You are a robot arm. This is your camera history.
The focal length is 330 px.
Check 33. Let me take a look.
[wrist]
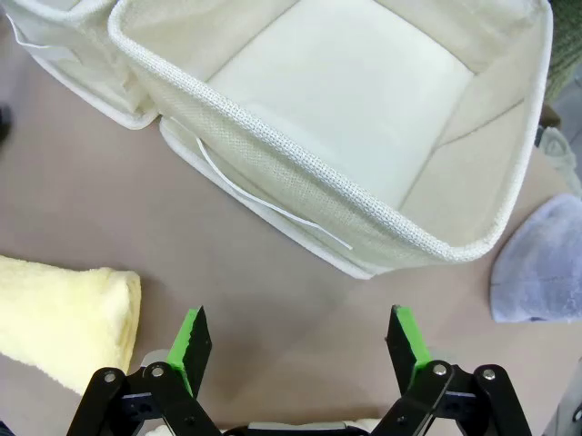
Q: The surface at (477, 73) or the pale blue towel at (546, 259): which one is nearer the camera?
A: The pale blue towel at (546, 259) is nearer.
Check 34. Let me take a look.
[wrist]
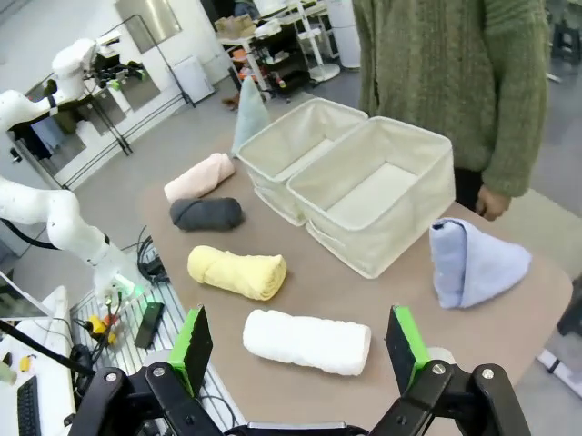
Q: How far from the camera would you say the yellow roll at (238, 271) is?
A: It's 63.5 cm away.
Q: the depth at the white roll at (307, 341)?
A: 48.7 cm or so.
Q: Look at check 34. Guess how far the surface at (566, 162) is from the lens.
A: I'd estimate 156.1 cm.
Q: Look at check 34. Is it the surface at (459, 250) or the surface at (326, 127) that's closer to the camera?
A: The closer one is the surface at (459, 250).
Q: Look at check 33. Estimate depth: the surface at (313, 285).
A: Looks like 25.2 cm.
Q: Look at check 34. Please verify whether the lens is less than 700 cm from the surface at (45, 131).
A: yes
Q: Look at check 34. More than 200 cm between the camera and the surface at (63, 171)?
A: yes
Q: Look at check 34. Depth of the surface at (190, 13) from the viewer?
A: 357.5 cm from the camera.
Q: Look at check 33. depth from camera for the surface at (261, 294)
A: It's 24.6 cm away.
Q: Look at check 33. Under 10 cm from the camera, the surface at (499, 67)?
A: no
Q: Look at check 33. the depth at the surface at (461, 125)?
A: It's 25.3 cm away.
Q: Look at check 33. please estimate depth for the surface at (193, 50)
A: Estimated at 20.9 cm.
